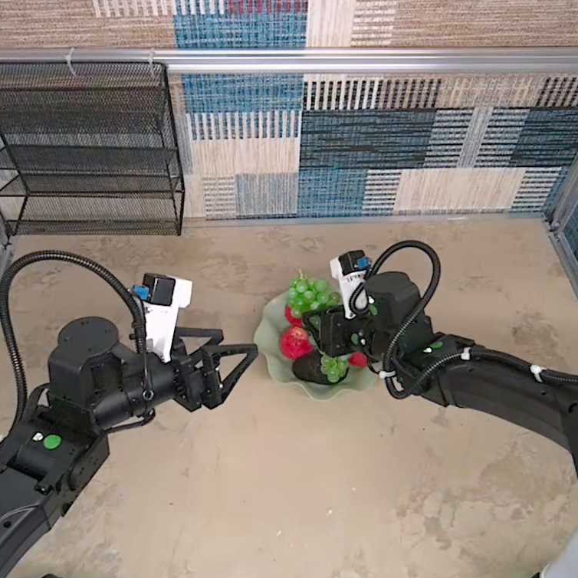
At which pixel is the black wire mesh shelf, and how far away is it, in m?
(53, 147), 1.125 m
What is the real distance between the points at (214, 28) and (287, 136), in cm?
25.6
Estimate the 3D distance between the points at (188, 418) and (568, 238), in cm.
89.0
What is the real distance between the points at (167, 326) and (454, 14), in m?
0.699
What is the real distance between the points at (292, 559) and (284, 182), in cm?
70.6
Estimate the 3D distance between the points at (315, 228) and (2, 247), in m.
0.678
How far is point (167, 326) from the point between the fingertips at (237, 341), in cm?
11.1
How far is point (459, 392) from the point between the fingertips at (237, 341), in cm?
26.2
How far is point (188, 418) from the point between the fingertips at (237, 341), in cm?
29.8
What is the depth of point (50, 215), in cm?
124.5
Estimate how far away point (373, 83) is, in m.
1.034
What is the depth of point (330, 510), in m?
0.860
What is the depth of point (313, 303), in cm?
89.1
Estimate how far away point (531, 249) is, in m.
1.189
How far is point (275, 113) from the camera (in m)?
1.083
